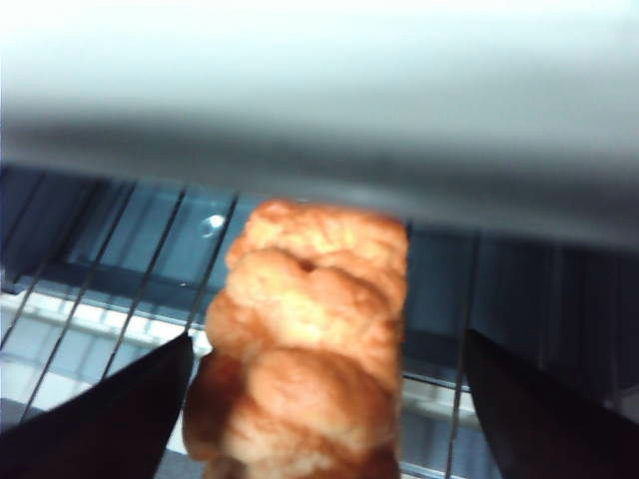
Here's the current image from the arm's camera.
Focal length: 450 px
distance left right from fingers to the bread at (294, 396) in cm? left: 0.8 centimetres
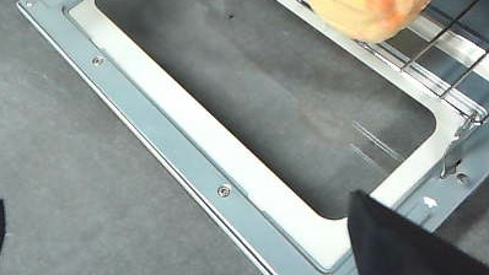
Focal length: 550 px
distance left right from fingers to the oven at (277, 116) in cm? right: 6.5 centimetres
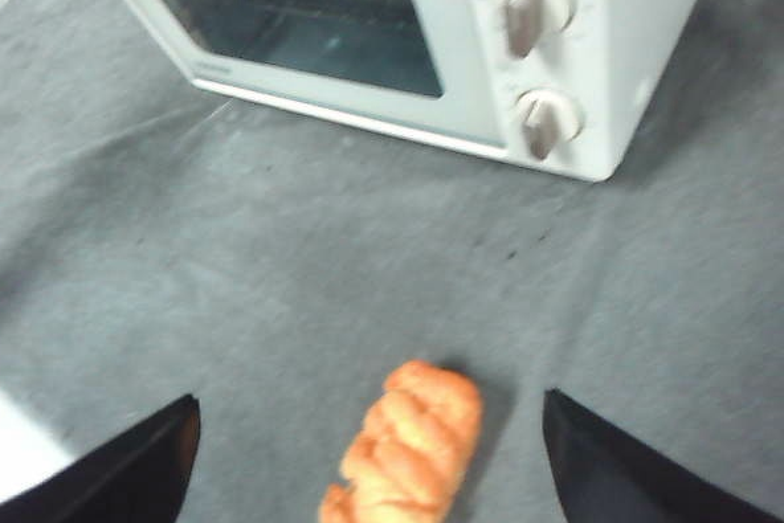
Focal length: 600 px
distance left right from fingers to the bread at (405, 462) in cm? right: 1.7 centimetres
